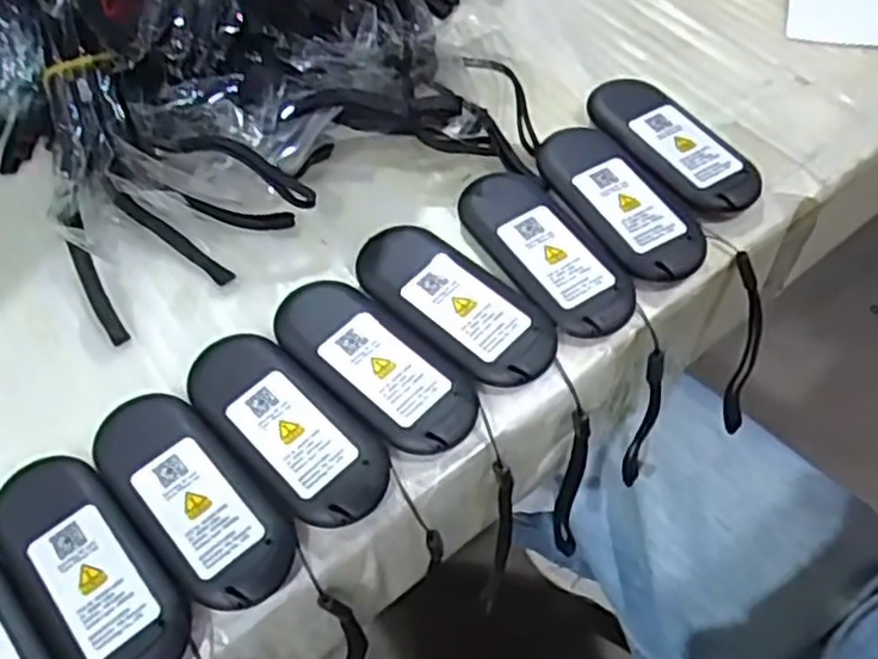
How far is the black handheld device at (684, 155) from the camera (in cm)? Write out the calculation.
Endpoints: (600, 84), (748, 207)
Real span ≈ 8.8 cm
Apparent span = √((748 − 600)² + (207 − 84)²) = 192 px
Focal length ≈ 810 px
Distance from the camera = focal length × real span ÷ apparent span = 810 × 8.8 ÷ 192 = 37.1 cm
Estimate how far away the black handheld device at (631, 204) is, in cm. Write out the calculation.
Endpoints: (557, 130), (689, 275)
Real span ≈ 8.6 cm
Apparent span = √((689 − 557)² + (275 − 130)²) = 196 px
Distance from the camera = focal length × real span ÷ apparent span = 810 × 8.6 ÷ 196 = 35.5 cm
